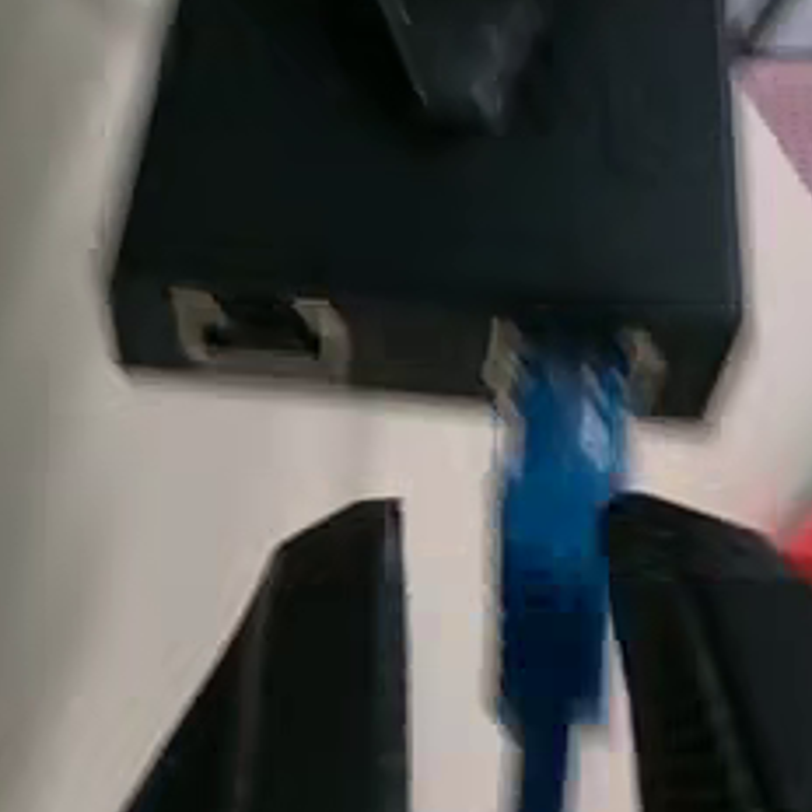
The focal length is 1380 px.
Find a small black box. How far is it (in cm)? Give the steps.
Position in the image: (309, 232)
Endpoints: (146, 142), (735, 196)
Span in pixels = √((735 − 146)² + (196 − 142)²) = 591 px
Actual span ≈ 5.1 cm
Depth = focal length × actual span ÷ span in pixels = 1380 × 5.1 ÷ 591 = 11.9 cm
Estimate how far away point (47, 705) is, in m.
0.19
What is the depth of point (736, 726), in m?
0.07
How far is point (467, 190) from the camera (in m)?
0.12
